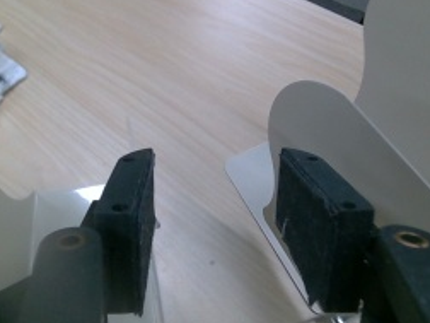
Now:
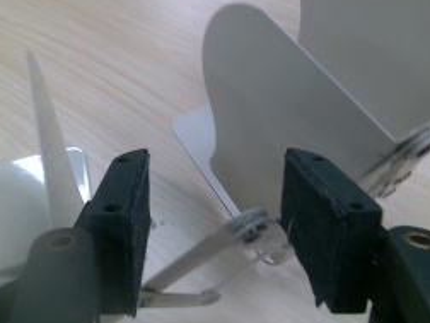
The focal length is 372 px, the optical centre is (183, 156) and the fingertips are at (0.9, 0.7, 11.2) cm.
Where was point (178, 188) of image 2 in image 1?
[228, 229]
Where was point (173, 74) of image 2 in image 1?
[227, 112]
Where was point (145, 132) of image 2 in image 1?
[199, 170]
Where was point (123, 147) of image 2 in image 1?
[179, 185]
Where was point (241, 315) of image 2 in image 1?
out of view
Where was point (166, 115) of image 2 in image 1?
[219, 154]
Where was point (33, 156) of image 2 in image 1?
[91, 186]
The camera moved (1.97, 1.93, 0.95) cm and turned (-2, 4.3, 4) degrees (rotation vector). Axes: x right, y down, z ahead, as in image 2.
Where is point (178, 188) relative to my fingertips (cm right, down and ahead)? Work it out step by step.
Match in image 1: (228, 229)
Lens distortion: small
With the camera's turn undone = (228, 229) rotated by (2, -4.3, -4) degrees = (204, 213)
Parallax in x = 204 - 178 = 26 px
Pixels from centre = 204 - 183 = 21 px
Depth = (focal length × move right - pixels from centre × move ahead) / parallax = (372 × 1.97 - 21 × 0.95) / 26 = (732.84 - 19.95) / 26 = 712.89 / 26 = 27.4 cm
Right of the camera = (x - centre x) × depth / focal length = (178 - 183) × 27.4 / 372 = -0.4 cm
Down from the camera = (y - centre y) × depth / focal length = (188 - 156) × 27.4 / 372 = 2.4 cm
Offset = (right, down, depth) - fingertips = (-0.4, 2.4, 27.4) - (0.9, 0.7, 11.2) = (-1.3, 1.7, 16.2) cm
If I closed now, would that point be between the fingertips? no
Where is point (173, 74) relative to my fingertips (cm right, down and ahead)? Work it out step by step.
Match in image 1: (227, 112)
Lens distortion: small
With the camera's turn undone = (227, 112) rotated by (2, -4.3, -4) degrees = (195, 97)
Parallax in y = 97 - 74 = 23 px
Pixels from centre = 97 - 156 = -59 px
Depth = (focal length × move down - pixels from centre × move ahead) / parallax = (372 × 1.93 - (-59) × 0.95) / 23 = (717.96 - (-56.05)) / 23 = 774.01 / 23 = 33.7 cm
Right of the camera = (x - centre x) × depth / focal length = (173 - 183) × 33.7 / 372 = -0.9 cm
Down from the camera = (y - centre y) × depth / focal length = (74 - 156) × 33.7 / 372 = -7.4 cm
Offset = (right, down, depth) - fingertips = (-0.9, -7.4, 33.7) - (0.9, 0.7, 11.2) = (-1.8, -8.1, 22.5) cm
If I closed now, would that point be between the fingertips? no
